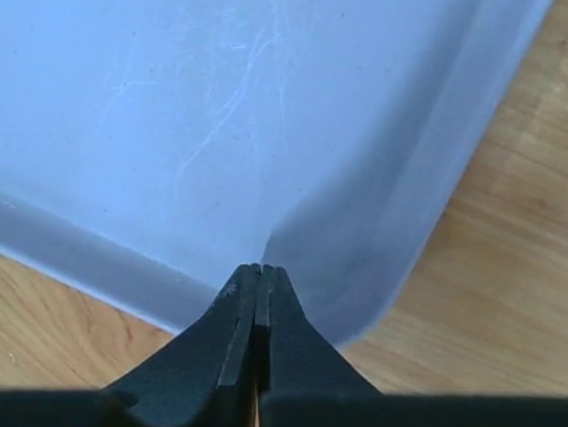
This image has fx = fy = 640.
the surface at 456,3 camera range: 4.9 inches
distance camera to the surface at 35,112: 6.1 inches
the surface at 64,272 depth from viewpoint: 6.5 inches
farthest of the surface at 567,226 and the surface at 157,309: the surface at 157,309
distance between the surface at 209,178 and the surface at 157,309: 1.5 inches
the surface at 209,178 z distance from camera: 6.0 inches
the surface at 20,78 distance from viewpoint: 6.0 inches
